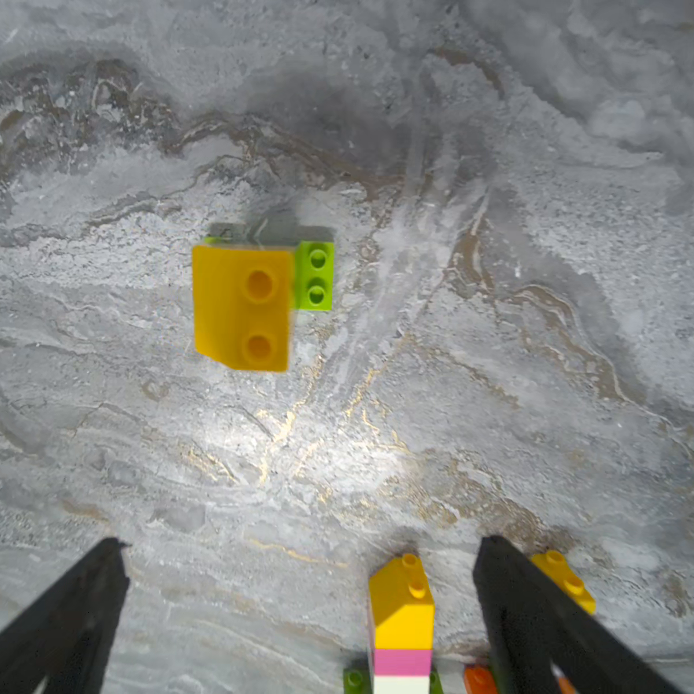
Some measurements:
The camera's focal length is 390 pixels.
Prompt: If the image were rotated 180 degrees, which side of the lego near (239, 278) would the yellow brick near (401, 603) be on, left or right?
Response: left

Prompt: To move the lego near (239, 278) closer to the middle of the picture, which way would it have to go, right or left?
Response: right

Prompt: If I widen the canvas only on the side where the yellow brick near (401, 603) lies relative to the gripper, do I extend the right or left edge?
Response: right

Prompt: If y increases upward from the bottom of the image, is the y of the lego near (239, 278) minus the y of the yellow brick near (401, 603) negative or positive?
Response: positive

